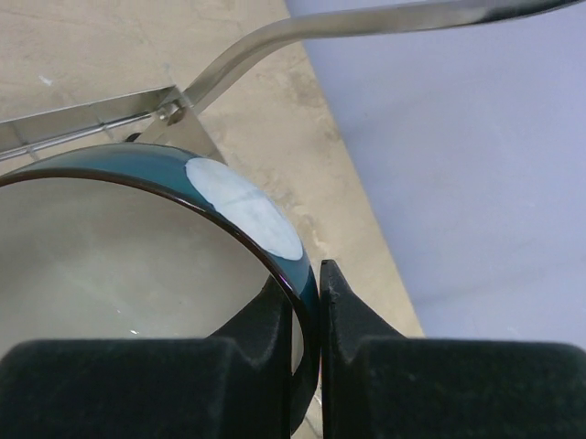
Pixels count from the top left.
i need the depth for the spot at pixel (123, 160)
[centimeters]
approximately 10.8 centimeters
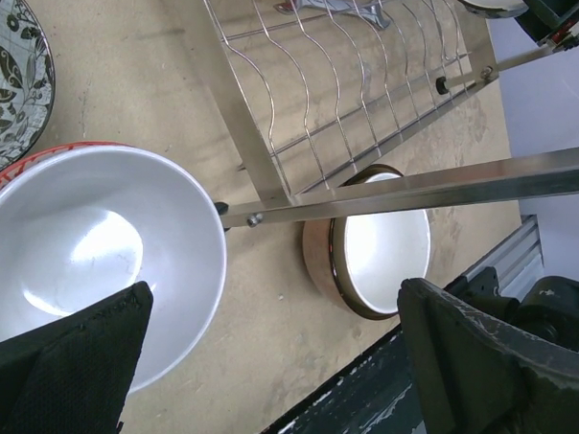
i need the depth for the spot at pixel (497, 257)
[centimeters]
approximately 62.2 centimeters
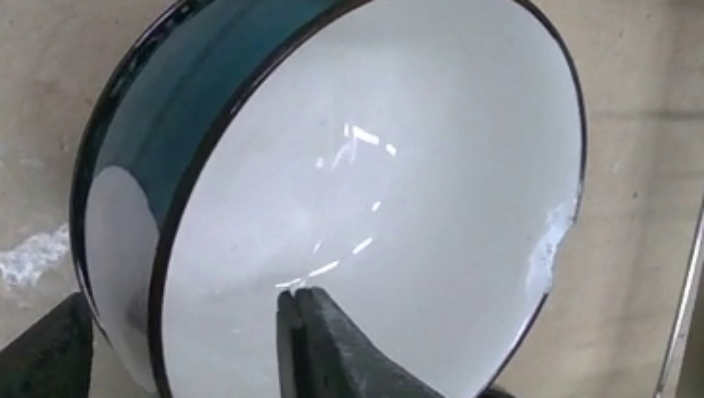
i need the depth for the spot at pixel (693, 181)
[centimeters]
approximately 34.1 centimeters
